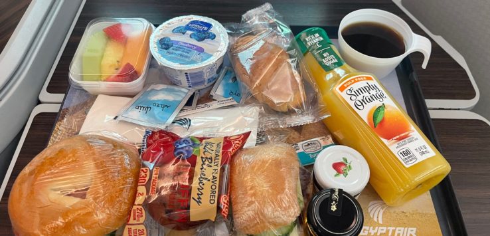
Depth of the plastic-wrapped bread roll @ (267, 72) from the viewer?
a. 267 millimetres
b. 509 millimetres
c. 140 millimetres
b. 509 millimetres

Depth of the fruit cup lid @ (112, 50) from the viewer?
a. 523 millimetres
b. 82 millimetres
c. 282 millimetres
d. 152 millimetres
a. 523 millimetres

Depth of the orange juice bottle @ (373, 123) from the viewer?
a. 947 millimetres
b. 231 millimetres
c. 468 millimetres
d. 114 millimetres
c. 468 millimetres

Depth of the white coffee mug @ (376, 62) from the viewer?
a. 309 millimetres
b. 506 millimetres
b. 506 millimetres

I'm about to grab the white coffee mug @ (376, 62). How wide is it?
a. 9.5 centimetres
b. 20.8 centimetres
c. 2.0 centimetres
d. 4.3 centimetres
a. 9.5 centimetres

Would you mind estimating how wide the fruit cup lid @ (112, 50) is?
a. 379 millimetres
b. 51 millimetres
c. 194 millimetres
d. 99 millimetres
d. 99 millimetres

